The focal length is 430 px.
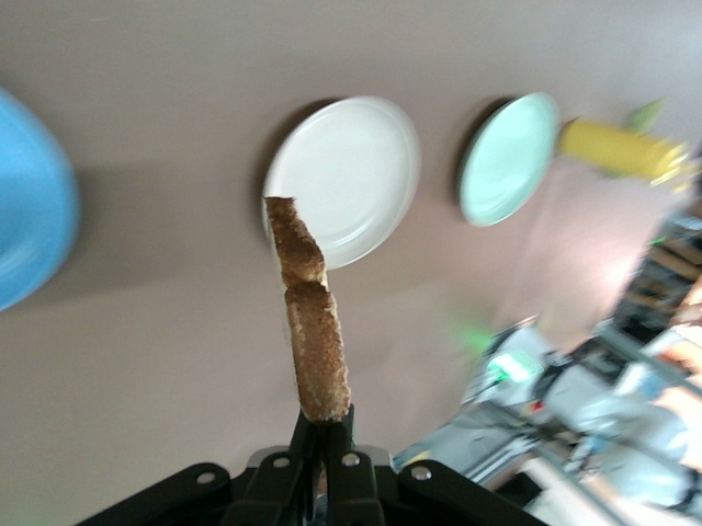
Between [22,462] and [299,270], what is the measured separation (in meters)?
0.46

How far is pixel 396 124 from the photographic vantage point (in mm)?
481

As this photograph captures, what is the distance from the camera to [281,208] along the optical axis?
0.17 metres

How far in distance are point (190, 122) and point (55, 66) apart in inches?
3.89

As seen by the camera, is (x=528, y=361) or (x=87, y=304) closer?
(x=87, y=304)

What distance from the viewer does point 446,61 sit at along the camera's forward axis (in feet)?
1.66

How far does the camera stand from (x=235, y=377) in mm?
550

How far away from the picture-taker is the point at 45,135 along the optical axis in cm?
30.8

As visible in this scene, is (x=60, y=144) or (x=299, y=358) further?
(x=60, y=144)

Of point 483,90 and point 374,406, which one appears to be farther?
point 374,406

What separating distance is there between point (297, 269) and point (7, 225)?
0.942 feet

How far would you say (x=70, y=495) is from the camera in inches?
19.00

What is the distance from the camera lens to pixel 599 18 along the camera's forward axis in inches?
25.33

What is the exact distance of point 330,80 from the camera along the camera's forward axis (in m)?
0.43

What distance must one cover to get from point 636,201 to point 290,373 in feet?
3.50

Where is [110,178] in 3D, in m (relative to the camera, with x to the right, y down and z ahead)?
(-0.202, -0.074, 0.348)

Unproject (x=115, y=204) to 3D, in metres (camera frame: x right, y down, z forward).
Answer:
(-0.204, -0.054, 0.361)

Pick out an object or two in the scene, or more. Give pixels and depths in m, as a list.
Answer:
- beige plate (362, 164): 0.489 m
- slice (313, 329): 0.141 m
